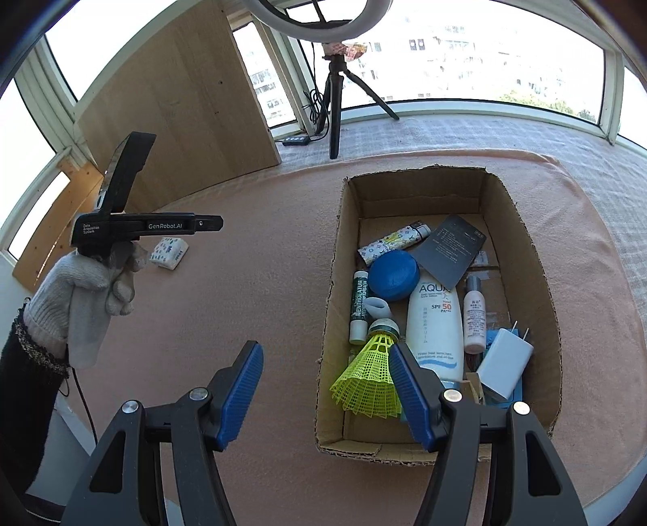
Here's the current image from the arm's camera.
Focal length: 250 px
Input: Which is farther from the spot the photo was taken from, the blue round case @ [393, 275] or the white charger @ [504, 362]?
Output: The blue round case
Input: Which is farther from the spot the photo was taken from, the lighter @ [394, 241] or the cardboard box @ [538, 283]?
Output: The lighter
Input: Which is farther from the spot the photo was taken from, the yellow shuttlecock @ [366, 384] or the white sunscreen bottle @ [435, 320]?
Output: The white sunscreen bottle
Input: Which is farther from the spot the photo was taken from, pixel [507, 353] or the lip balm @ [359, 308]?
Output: The lip balm @ [359, 308]
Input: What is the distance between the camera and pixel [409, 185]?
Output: Approximately 25 centimetres
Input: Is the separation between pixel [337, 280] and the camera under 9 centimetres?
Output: Nope
